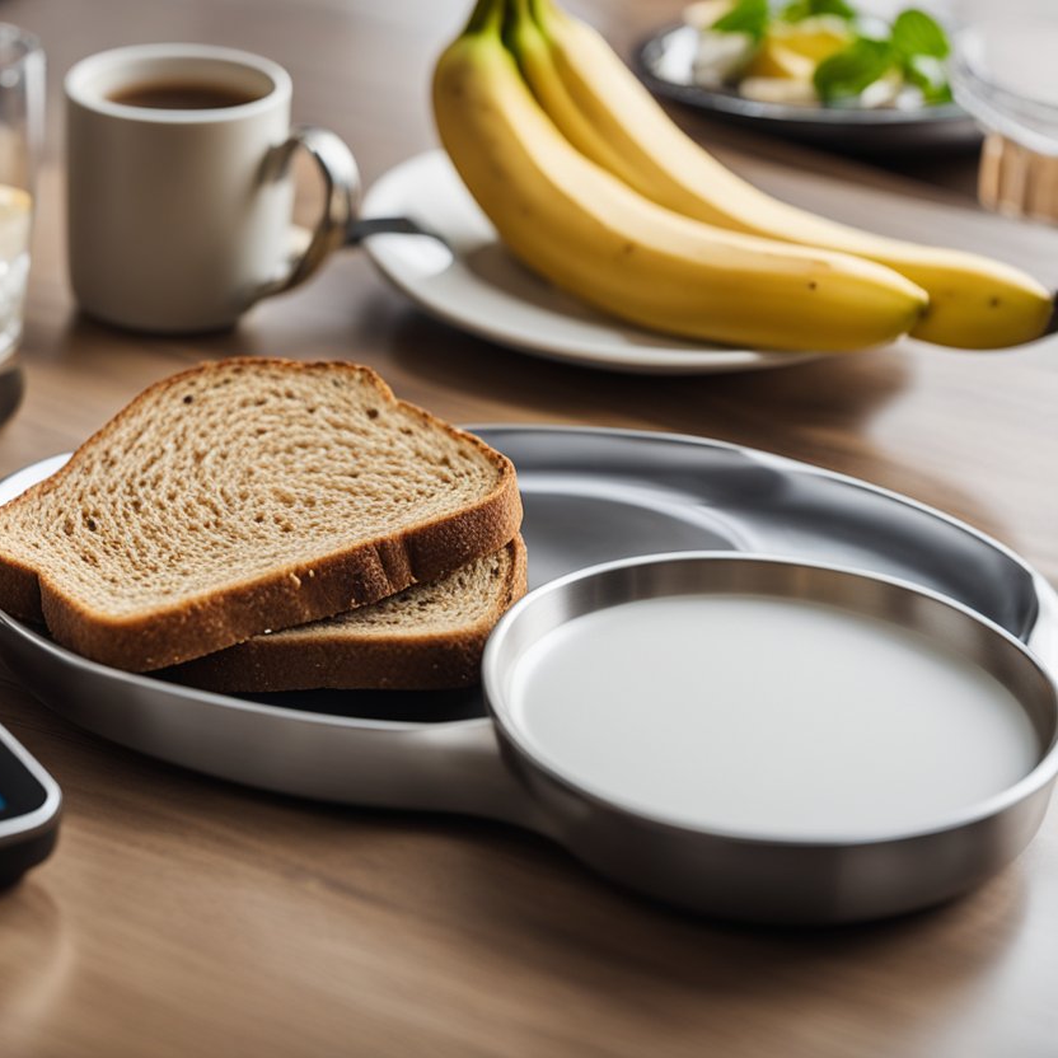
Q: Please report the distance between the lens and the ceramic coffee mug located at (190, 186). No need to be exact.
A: Around 78 cm.
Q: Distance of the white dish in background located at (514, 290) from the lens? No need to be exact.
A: Around 82 cm.
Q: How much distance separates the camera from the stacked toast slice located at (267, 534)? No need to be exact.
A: Around 62 cm.
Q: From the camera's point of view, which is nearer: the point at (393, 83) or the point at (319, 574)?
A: The point at (319, 574).
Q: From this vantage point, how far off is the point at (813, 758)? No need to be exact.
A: Around 53 cm.
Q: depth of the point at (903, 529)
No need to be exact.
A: Around 65 cm.
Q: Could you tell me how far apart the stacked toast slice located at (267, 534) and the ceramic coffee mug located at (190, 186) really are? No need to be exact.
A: Around 20 cm.
